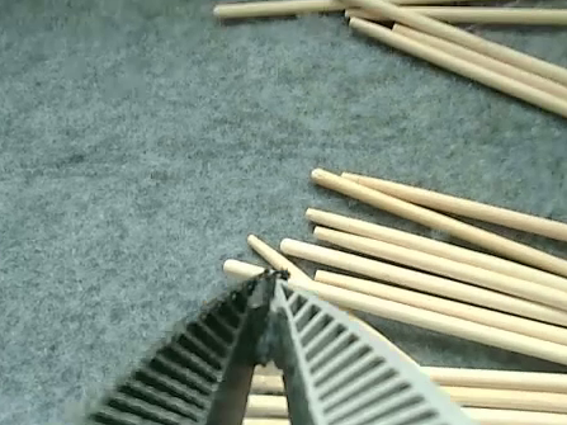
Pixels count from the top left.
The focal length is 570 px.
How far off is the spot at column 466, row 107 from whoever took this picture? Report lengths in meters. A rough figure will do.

0.23 meters

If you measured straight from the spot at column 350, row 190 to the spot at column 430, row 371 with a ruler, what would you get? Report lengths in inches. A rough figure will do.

3 inches

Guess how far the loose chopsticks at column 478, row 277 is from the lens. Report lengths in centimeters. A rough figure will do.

20 centimeters

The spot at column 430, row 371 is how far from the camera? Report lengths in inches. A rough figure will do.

7 inches

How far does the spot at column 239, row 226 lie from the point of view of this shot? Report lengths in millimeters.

231 millimeters

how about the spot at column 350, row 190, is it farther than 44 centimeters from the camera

no

